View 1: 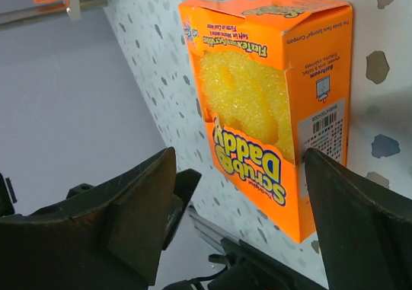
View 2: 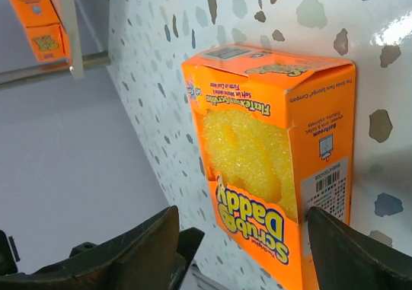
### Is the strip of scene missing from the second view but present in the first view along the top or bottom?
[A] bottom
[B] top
[A]

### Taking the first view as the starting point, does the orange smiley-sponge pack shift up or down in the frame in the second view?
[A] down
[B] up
[A]

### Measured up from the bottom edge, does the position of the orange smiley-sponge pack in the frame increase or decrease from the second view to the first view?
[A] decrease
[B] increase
[B]

